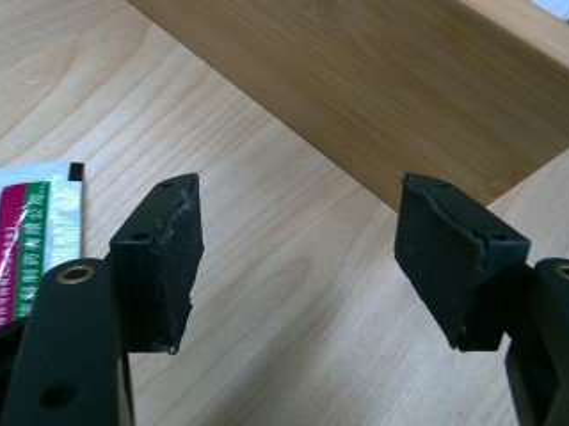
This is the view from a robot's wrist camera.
Need depth of the spot at pixel (537,29) from the camera. Answer in cm.
Along the camera's viewing axis, the spot at pixel (537,29) is 8.2 cm out.

Depth of the spot at pixel (322,105) from the viewer in cm?
The spot at pixel (322,105) sits 13.1 cm from the camera.

Tell me the distance from the camera to the spot at pixel (326,357). Answer in cm.
The spot at pixel (326,357) sits 11.8 cm from the camera.

Range to the spot at pixel (249,364) in cm?
From the viewpoint of this photo, the spot at pixel (249,364) is 11.4 cm away.

Are the camera and the spot at pixel (466,268) separated by more than 2.9 cm?
Yes.

What depth would a depth sensor at the camera report for the spot at pixel (400,135) in cm?
The camera is separated from the spot at pixel (400,135) by 11.7 cm.

I want to know how far the spot at pixel (249,167) is from the camera. Answer in cm.
The distance from the camera to the spot at pixel (249,167) is 14.2 cm.

